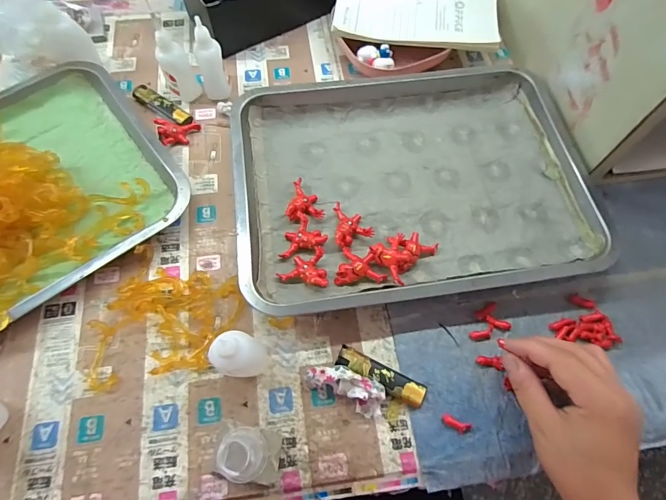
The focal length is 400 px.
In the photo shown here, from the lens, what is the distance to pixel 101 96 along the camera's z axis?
45.8cm

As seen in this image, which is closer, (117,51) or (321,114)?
(321,114)

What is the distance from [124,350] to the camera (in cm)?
34.8

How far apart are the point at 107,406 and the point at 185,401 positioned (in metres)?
0.064

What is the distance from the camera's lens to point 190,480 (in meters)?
0.312

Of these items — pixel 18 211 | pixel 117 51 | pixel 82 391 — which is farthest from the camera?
pixel 117 51

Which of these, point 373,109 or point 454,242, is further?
point 373,109

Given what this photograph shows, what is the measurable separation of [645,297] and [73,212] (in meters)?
0.566

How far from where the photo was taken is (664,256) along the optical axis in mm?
400

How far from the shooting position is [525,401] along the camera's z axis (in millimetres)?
303

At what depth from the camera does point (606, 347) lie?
357 millimetres

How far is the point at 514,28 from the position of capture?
498mm

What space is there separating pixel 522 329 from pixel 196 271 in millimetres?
310

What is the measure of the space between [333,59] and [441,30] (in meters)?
0.134

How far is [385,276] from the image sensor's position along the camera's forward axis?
372 mm

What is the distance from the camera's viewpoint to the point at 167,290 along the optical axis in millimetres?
369

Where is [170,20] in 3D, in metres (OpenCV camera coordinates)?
(-0.214, -0.303, 0.525)

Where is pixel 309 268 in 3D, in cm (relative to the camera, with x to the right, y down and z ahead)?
(-2.2, 1.7, 36.5)

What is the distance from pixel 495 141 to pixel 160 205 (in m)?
0.370

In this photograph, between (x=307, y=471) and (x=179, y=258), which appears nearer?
(x=307, y=471)

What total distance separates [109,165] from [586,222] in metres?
0.488

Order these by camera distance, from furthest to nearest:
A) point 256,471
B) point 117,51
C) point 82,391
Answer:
point 117,51 → point 82,391 → point 256,471

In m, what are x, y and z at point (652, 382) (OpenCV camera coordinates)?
(0.279, 0.116, 0.347)
